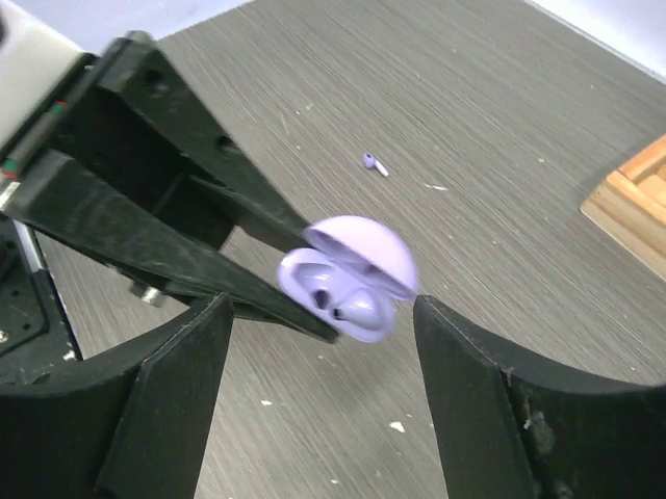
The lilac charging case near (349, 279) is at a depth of 16 centimeters.
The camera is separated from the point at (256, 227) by 18 centimeters.
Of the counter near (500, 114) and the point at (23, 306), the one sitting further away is the counter near (500, 114).
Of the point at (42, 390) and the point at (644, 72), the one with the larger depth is the point at (644, 72).
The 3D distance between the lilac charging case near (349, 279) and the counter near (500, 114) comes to 41 centimeters.
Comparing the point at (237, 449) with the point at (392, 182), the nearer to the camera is the point at (237, 449).
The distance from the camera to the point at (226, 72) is 53 centimeters.
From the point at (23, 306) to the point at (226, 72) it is 36 centimeters.
